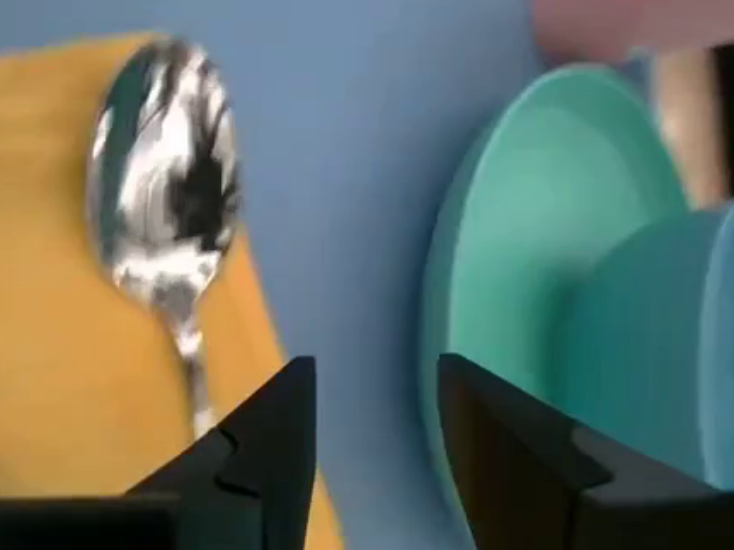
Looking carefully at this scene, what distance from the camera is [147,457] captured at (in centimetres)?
15.2

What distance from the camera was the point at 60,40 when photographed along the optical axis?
13.8cm

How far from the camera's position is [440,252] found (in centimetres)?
21.3

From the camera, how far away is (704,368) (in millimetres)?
205

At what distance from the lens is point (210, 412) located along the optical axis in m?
0.17

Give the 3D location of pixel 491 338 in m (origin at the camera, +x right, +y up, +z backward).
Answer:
(0.056, -0.029, -0.256)

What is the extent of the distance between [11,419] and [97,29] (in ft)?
0.35

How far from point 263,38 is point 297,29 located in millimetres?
16

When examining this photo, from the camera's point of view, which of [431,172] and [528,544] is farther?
[431,172]

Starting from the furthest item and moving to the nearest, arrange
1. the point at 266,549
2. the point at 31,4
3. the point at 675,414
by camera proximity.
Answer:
the point at 675,414 > the point at 31,4 > the point at 266,549

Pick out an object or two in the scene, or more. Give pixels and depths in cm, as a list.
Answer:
- yellow napkin (29, 390): 13.1 cm

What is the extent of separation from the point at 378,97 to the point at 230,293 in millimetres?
105

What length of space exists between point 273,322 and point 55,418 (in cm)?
7.3

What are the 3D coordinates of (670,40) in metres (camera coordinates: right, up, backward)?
(0.149, 0.116, -0.283)

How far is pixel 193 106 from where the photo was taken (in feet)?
0.50

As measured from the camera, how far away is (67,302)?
13.8 centimetres

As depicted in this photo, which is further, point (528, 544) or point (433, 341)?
point (433, 341)

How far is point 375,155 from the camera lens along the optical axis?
0.730ft
